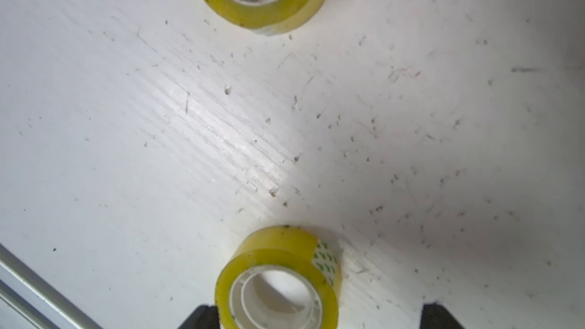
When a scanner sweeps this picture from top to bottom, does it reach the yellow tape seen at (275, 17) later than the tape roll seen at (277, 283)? No
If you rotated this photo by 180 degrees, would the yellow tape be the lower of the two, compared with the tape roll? Yes
